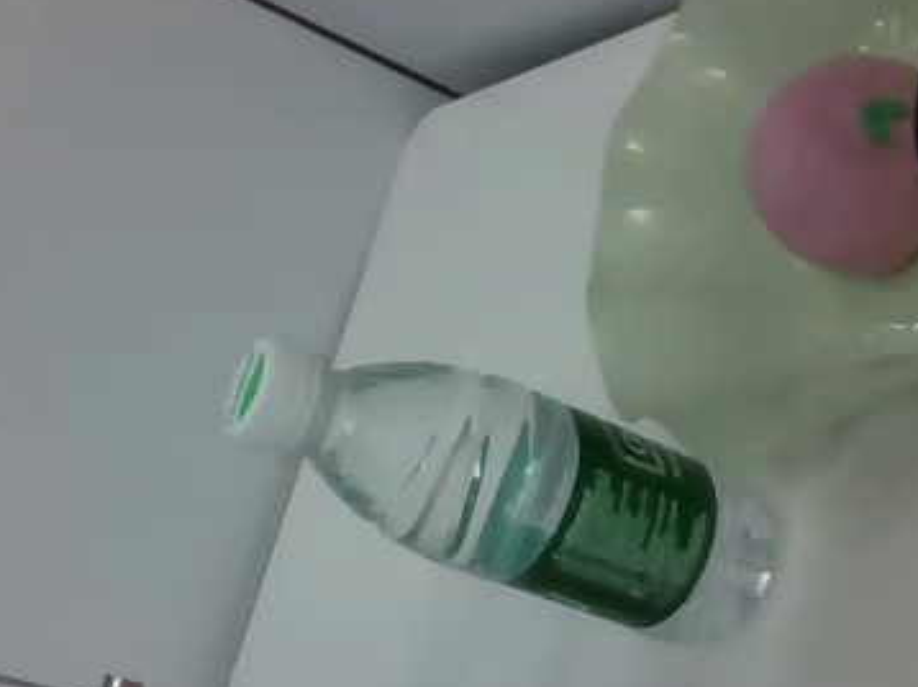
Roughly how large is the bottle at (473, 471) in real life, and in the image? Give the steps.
True span ≈ 17.8 cm
Edge pixels: (233, 391), (773, 571)
Apparent span = √((773 − 233)² + (571 − 391)²) = 569 px
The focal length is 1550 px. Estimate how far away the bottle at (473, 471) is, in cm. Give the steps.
Depth = focal length × true span / apparent span = 1550 × 17.8 / 569 = 48.5 cm
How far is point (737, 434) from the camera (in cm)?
45.5
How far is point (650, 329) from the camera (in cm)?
51.3
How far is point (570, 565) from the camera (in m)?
0.458
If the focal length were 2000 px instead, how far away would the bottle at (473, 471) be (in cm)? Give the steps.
Depth = focal length × true span / apparent span = 2000 × 17.8 / 569 = 62.6 cm
